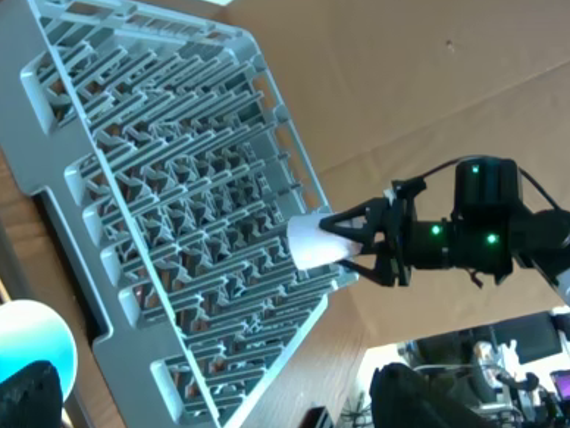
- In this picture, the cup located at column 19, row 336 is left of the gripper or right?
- left
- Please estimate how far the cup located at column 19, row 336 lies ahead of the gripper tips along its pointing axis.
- 188 millimeters
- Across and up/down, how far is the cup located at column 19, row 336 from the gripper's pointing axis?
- 139 millimeters left, 144 millimeters down
